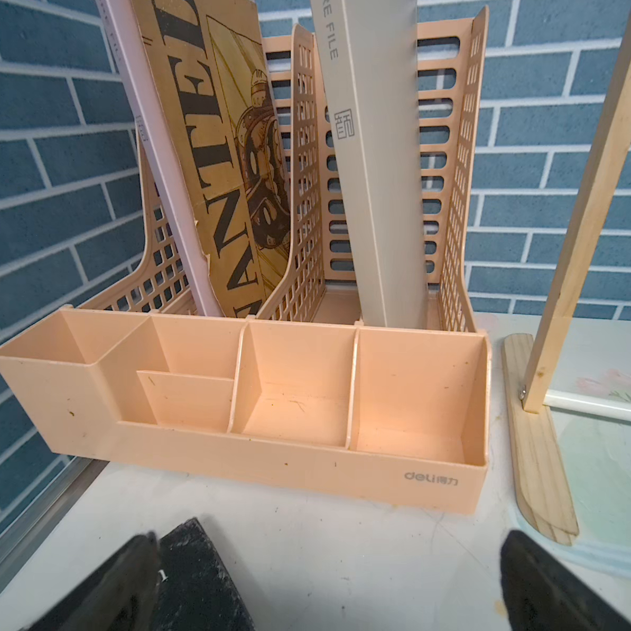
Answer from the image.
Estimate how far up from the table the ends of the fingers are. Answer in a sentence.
The tool tip's height over the table is 0.126 metres.

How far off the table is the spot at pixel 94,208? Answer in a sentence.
Measured up from the table, the spot at pixel 94,208 is at 0.150 metres.

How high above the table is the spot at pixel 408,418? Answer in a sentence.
The spot at pixel 408,418 is 0.024 metres above the table.

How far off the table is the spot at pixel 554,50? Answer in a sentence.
The spot at pixel 554,50 is 0.258 metres above the table.

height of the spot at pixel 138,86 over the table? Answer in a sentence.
The spot at pixel 138,86 is 0.233 metres above the table.

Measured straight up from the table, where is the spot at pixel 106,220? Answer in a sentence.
The spot at pixel 106,220 is 0.137 metres above the table.

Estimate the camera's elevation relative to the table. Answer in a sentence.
The camera is 0.218 metres above the table.

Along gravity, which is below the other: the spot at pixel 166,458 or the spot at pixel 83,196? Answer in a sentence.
Of the spot at pixel 166,458 and the spot at pixel 83,196, the spot at pixel 166,458 is lower.

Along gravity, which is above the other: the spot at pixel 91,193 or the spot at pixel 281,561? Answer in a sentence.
The one that's higher is the spot at pixel 91,193.

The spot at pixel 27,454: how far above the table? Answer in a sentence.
Relative to the table, the height of the spot at pixel 27,454 is 0.000 metres.

